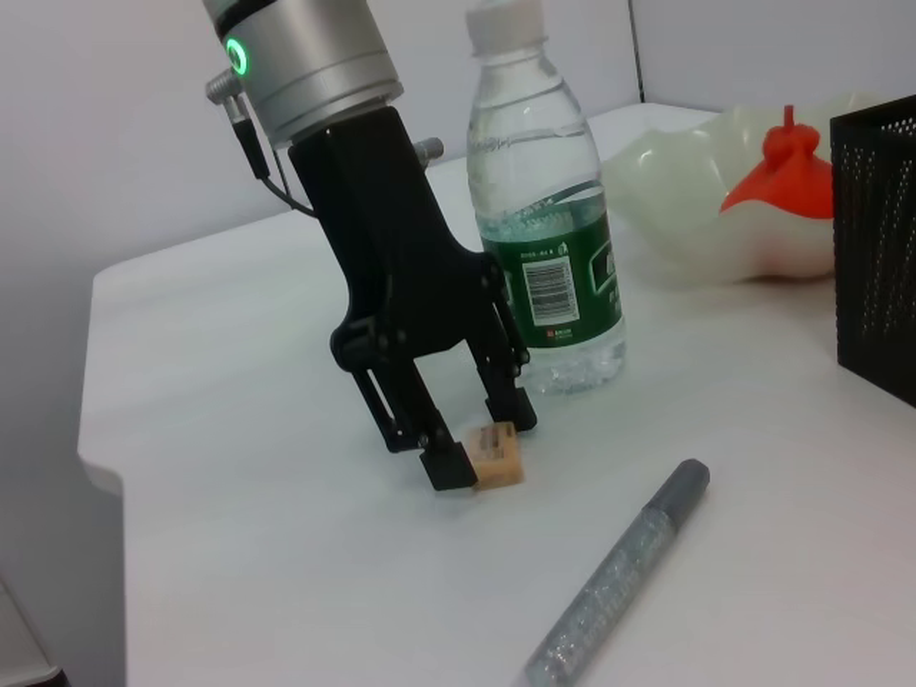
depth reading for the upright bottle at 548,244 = 377 mm.
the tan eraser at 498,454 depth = 359 mm.
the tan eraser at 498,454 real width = 21 mm.
